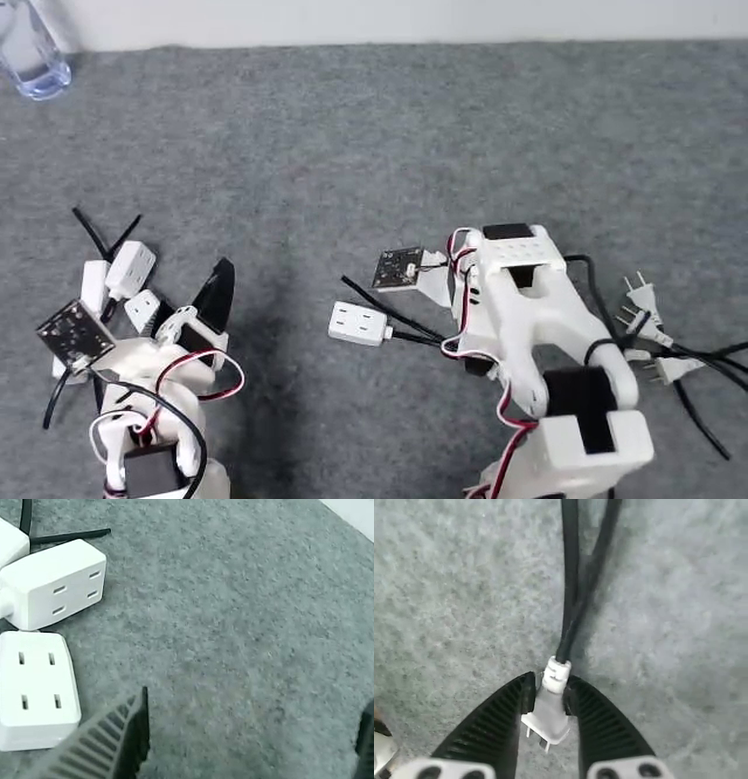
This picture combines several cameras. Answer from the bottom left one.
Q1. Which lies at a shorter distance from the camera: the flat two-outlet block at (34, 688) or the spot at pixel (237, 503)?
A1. the flat two-outlet block at (34, 688)

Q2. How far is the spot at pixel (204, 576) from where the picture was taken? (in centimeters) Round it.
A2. 27 cm

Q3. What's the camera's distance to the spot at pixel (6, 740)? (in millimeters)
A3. 151 mm

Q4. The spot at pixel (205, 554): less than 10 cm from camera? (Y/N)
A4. N

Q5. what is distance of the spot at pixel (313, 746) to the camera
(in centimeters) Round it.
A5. 24 cm

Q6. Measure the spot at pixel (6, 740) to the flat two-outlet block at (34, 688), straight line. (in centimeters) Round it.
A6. 2 cm

